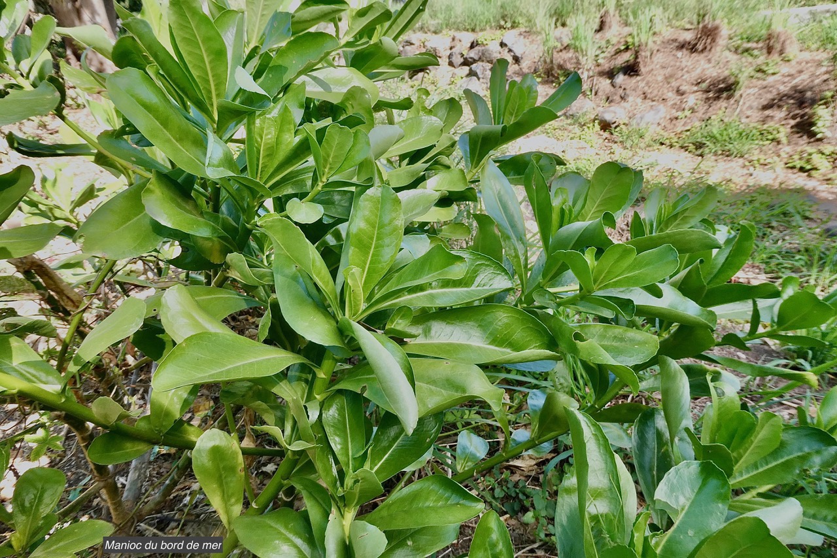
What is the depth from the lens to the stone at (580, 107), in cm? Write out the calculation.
Edges: (565, 113), (595, 105)
Real size across the line of sight: about 33.1 cm
Size in the image = sqrt((595 - 565)^2 + (113 - 105)^2) = 31 px
Focal length: about 450 px
Depth = focal length * real size / size in the image = 450 * 33.1 / 31 = 480.5 cm
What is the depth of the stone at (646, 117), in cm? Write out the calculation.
Edges: (632, 125), (665, 108)
Real size across the line of sight: about 35.5 cm
Size in the image = sqrt((665 - 632)^2 + (125 - 108)^2) = 37 px
Depth = focal length * real size / size in the image = 450 * 35.5 / 37 = 431.8 cm
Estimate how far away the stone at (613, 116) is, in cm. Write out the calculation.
Edges: (598, 121), (626, 111)
Real size across the line of sight: about 29.0 cm
Size in the image = sqrt((626 - 598)^2 + (121 - 111)^2) = 30 px
Depth = focal length * real size / size in the image = 450 * 29.0 / 30 = 435.0 cm
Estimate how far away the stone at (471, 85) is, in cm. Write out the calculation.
Edges: (458, 86), (485, 92)
Real size across the line of sight: about 33.7 cm
Size in the image = sqrt((485 - 458)^2 + (92 - 86)^2) = 28 px
Depth = focal length * real size / size in the image = 450 * 33.7 / 28 = 541.6 cm
